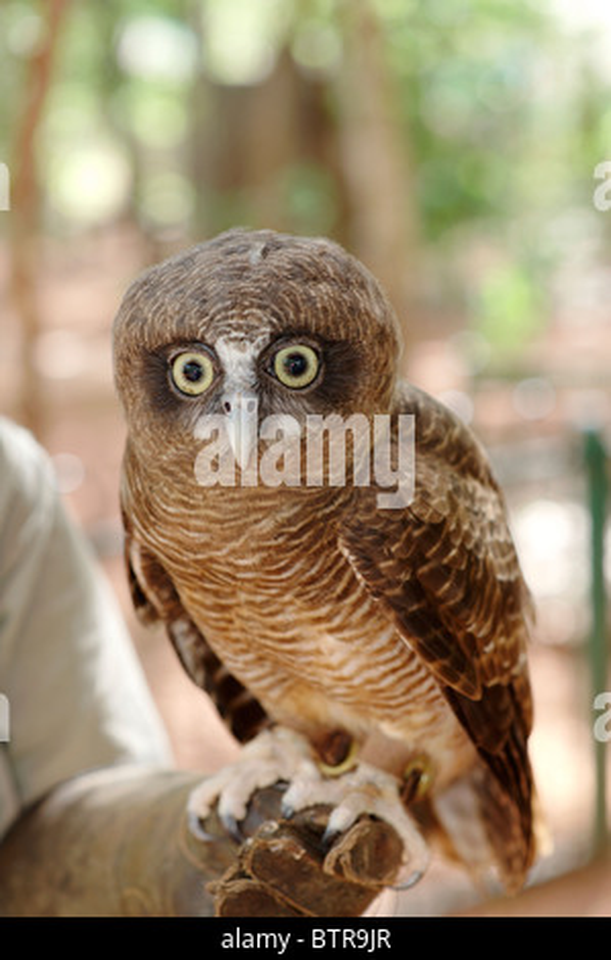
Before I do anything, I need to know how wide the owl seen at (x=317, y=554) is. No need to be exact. Maybe 0.21 m.
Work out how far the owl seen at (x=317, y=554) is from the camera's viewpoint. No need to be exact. About 0.91 m.
